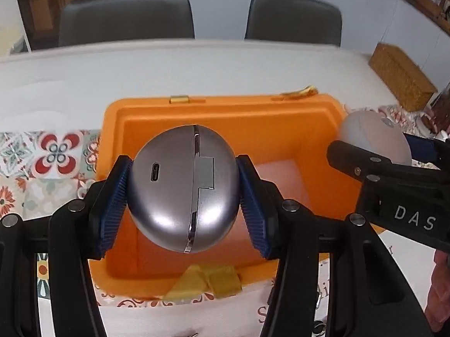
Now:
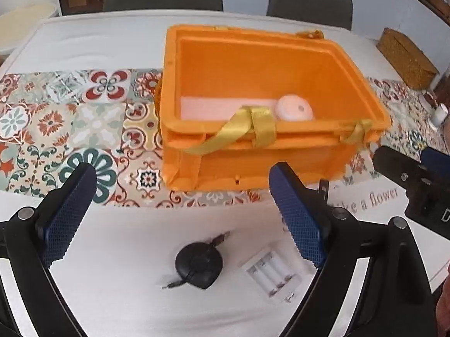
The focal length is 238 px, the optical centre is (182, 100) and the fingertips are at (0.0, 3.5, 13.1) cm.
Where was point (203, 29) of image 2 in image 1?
[154, 104]
